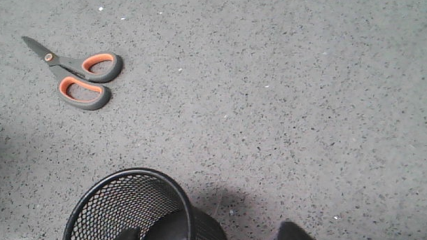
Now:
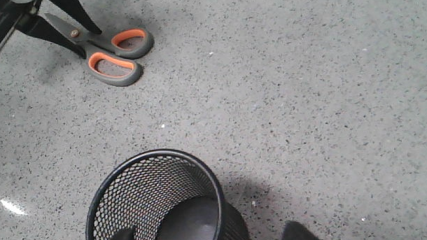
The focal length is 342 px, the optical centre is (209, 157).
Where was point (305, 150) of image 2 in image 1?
[276, 155]
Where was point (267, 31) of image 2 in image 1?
[231, 44]
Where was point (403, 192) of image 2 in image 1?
[371, 187]
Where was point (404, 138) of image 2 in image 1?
[368, 135]
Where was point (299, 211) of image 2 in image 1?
[275, 215]
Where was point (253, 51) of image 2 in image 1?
[220, 64]
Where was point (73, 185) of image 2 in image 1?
[54, 211]
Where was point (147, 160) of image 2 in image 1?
[117, 180]
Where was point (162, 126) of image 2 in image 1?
[138, 144]
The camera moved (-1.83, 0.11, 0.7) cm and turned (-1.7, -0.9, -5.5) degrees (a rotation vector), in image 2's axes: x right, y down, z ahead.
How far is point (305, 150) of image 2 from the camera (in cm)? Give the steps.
Same point in image 1: (276, 155)
Lens distortion: small
Without the rotation = (276, 155) rotated by (1.7, 0.9, 5.5) degrees = (282, 152)
Parallax in x = 282 - 305 = -23 px
Pixels from centre = 282 - 209 = 73 px
Depth = (focal length * move right - pixels from centre * move ahead) / parallax = (342 * (-1.83) - 73 * 0.7) / (-23) = (-625.86 - 51.1) / (-23) = -676.96 / (-23) = 29.4 cm
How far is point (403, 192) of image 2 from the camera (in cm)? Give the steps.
Same point in image 1: (371, 187)
Lens distortion: small
Without the rotation = (371, 187) rotated by (1.7, 0.9, 5.5) degrees = (374, 193)
Parallax in x = 374 - 403 = -29 px
Pixels from centre = 374 - 209 = 165 px
Depth = (focal length * move right - pixels from centre * move ahead) / parallax = (342 * (-1.83) - 165 * 0.7) / (-29) = (-625.86 - 115.5) / (-29) = -741.36 / (-29) = 25.6 cm
